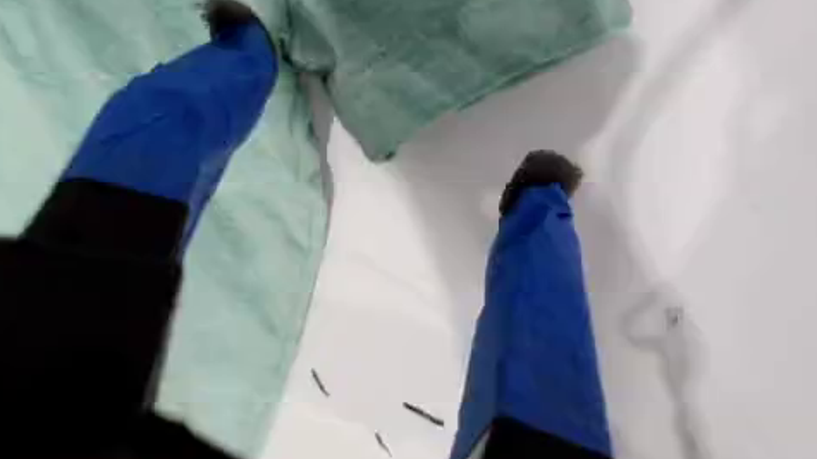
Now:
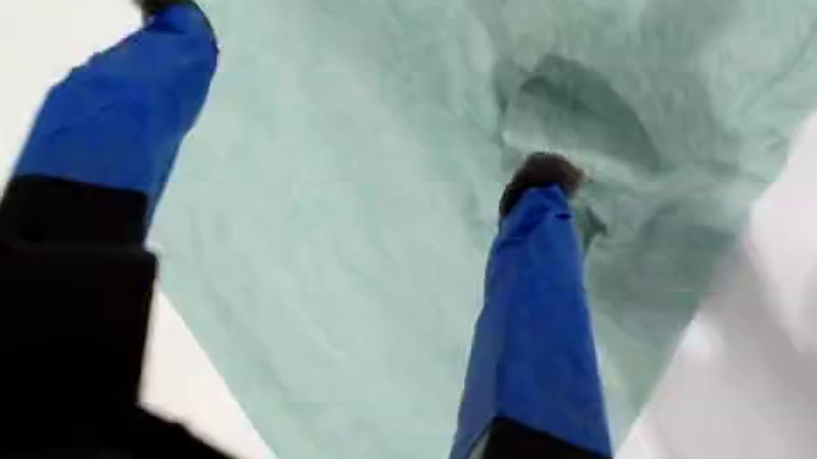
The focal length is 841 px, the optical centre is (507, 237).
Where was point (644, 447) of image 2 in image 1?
[313, 269]
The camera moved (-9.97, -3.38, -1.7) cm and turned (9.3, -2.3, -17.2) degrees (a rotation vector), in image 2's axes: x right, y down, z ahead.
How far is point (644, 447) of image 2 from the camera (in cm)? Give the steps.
In image 1: (313, 269)
Lens distortion: small
Corrected for the turn = (313, 269) rotated by (-9.3, 2.3, 17.2) degrees = (324, 350)
Disparity in x = 324 − 644 = -320 px
Pixels from centre = 324 − 507 = -183 px
Depth = (focal length × move right − pixels from centre × move ahead) / disparity = (841 × (-9.97) − (-183) × (-1.7)) / (-320) = (-8384.77 − 311.1) / (-320) = -8695.87 / (-320) = 27.2 cm
